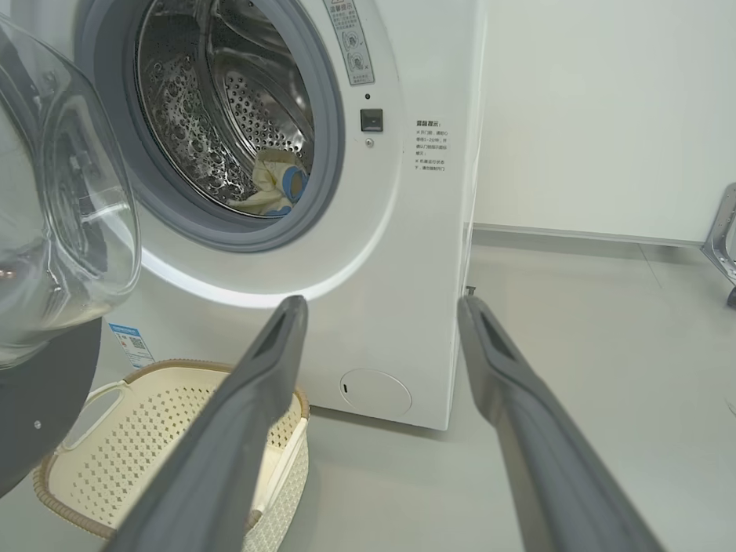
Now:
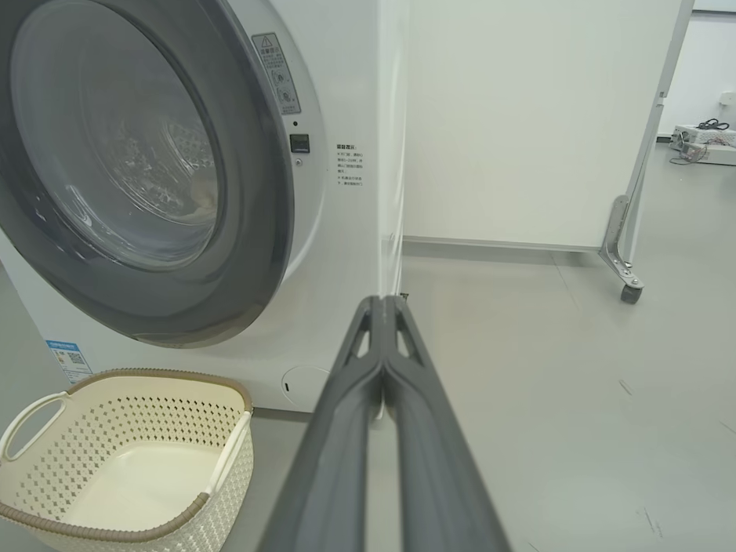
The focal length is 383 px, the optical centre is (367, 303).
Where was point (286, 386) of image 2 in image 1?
[344, 387]
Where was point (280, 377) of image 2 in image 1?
[338, 378]
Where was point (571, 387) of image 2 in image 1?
[667, 407]
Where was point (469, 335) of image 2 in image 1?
[544, 337]
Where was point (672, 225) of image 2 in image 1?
out of view
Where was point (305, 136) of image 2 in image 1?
[378, 112]
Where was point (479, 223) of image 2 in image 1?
[559, 210]
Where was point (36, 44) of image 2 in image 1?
[92, 15]
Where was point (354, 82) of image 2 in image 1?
[443, 43]
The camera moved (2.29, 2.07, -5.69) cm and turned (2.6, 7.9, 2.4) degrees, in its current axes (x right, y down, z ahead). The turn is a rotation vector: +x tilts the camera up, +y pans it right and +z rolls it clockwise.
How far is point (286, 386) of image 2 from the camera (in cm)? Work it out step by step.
Same point in image 1: (344, 387)
Lens distortion: small
Without the rotation = (344, 387) rotated by (-2.6, -7.9, -2.4) degrees = (294, 409)
Disparity in y = 409 - 386 = 23 px
Pixels from centre = 409 - 303 = 106 px
Depth = (focal length * move down - pixels from centre * move ahead) / disparity = (383 * 2.07 - 106 * (-5.69)) / 23 = (792.81 - (-603.14)) / 23 = 1395.95 / 23 = 60.7 cm
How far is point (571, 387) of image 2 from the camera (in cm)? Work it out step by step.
Same point in image 1: (667, 407)
Lens distortion: too large to triangulate
Depth by eye ≈ 72.7 cm
